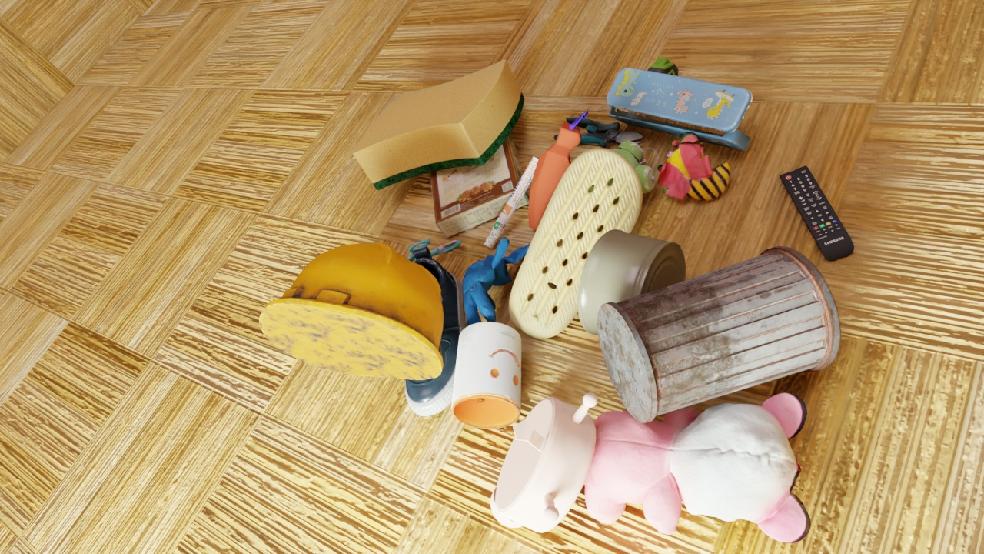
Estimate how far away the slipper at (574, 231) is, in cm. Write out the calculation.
Opposite edges: (619, 155), (529, 336)
Real size across the view ~ 26.5 cm
Apparent size = sqrt((619 - 529)**2 + (336 - 155)**2) = 202 px
Focal length ~ 710 px
Depth = focal length * real size / apparent size = 710 * 26.5 / 202 = 93.1 cm
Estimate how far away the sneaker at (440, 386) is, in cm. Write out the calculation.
Opposite edges: (429, 239), (423, 417)
Real size across the view ~ 23.8 cm
Apparent size = sqrt((429 - 423)**2 + (417 - 239)**2) = 178 px
Depth = focal length * real size / apparent size = 710 * 23.8 / 178 = 94.9 cm
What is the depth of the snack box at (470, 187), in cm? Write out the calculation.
Opposite edges: (434, 210), (519, 170)
Real size across the view ~ 14.7 cm
Apparent size = sqrt((519 - 434)**2 + (210 - 170)**2) = 94 px
Depth = focal length * real size / apparent size = 710 * 14.7 / 94 = 111.0 cm
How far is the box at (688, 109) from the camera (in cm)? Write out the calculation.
Opposite edges: (609, 89), (742, 119)
Real size across the view ~ 18.8 cm
Apparent size = sqrt((742 - 609)**2 + (119 - 89)**2) = 136 px
Depth = focal length * real size / apparent size = 710 * 18.8 / 136 = 98.1 cm
